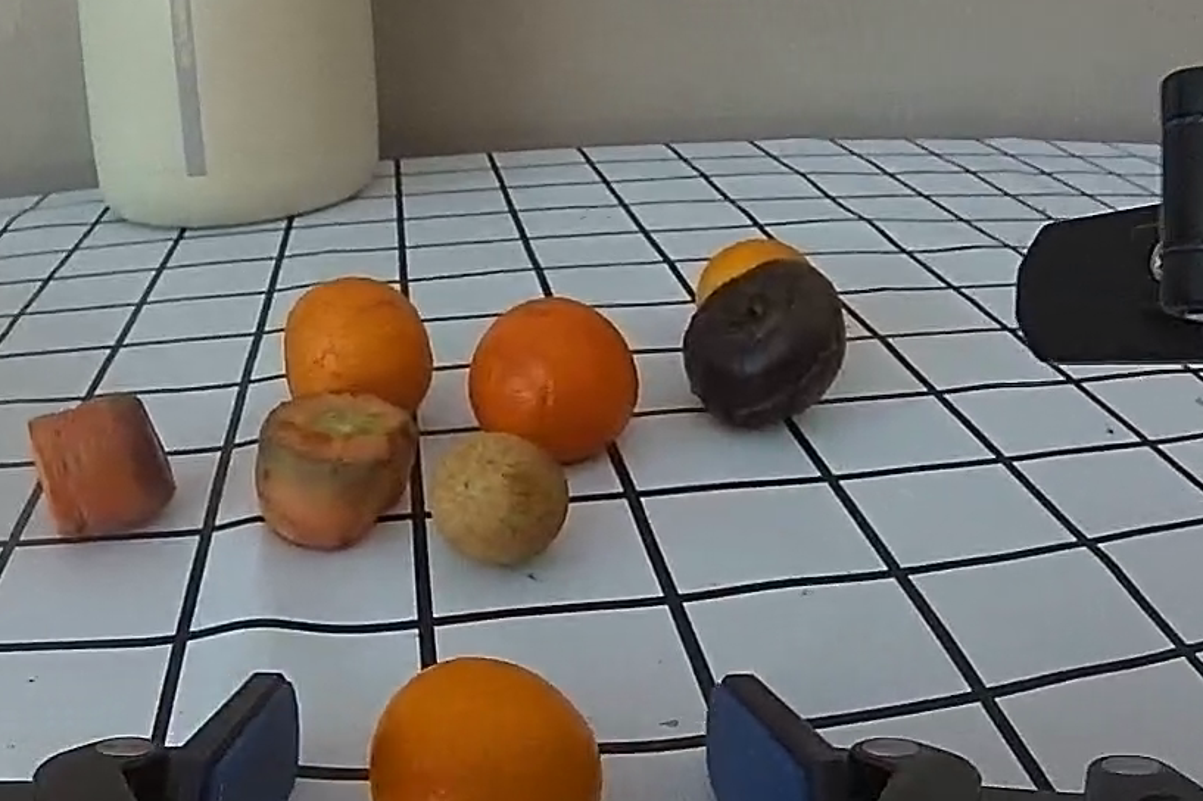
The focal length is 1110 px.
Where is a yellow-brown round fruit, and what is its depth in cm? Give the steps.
Pixel: (499, 495)
Opposite edges: (431, 477), (564, 521)
Size in pixels = √((564 - 431)² + (521 - 477)²) = 140 px
Actual size ≈ 2.7 cm
Distance = focal length × actual size / size in pixels = 1110 × 2.7 / 140 = 21.4 cm
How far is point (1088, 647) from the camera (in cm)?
18.3
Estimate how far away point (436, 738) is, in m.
0.129
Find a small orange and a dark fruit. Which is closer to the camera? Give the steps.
Small orange: pixel (483, 761), depth ≈ 12.7 cm
Dark fruit: pixel (769, 336), depth ≈ 25.7 cm
Compare the depths: 12.7 < 25.7
Closer: small orange
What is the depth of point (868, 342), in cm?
31.9
